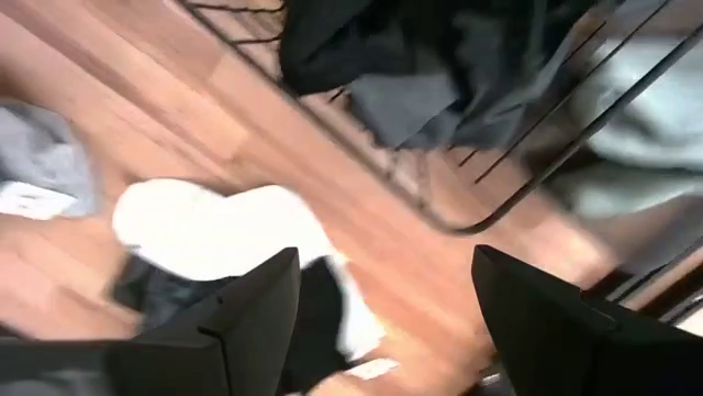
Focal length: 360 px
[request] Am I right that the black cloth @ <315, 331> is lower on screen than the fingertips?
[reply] yes
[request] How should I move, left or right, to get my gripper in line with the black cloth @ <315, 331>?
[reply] left
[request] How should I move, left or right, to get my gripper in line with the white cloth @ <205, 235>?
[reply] left
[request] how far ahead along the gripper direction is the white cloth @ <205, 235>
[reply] 18.7 centimetres
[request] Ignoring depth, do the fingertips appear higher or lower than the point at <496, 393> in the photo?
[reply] higher
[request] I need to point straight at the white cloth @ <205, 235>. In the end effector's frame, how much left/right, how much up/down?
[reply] 14.6 centimetres left and 8.5 centimetres down
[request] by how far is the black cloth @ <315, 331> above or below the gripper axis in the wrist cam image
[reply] 18.6 centimetres down
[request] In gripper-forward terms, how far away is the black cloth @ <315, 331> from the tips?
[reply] 18.4 centimetres
